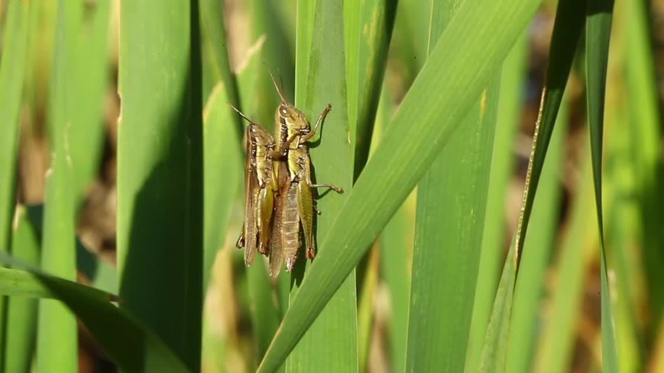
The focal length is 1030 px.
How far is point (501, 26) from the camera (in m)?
0.110
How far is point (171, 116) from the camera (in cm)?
13.4
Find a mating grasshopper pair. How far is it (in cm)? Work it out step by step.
Location: (280, 188)
Edges: (271, 74), (273, 277)
Apparent size = √((273 - 271)² + (277 - 74)²) = 203 px
Actual size ≈ 3.3 cm
Distance from the camera = focal length × actual size / apparent size = 1030 × 3.3 / 203 = 16.7 cm
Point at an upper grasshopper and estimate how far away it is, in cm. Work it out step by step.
Location: (298, 181)
Edges: (271, 73), (292, 267)
Apparent size = √((292 - 271)² + (267 - 73)²) = 195 px
Actual size ≈ 3.1 cm
Distance from the camera = focal length × actual size / apparent size = 1030 × 3.1 / 195 = 16.4 cm
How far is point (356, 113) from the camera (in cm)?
12.9
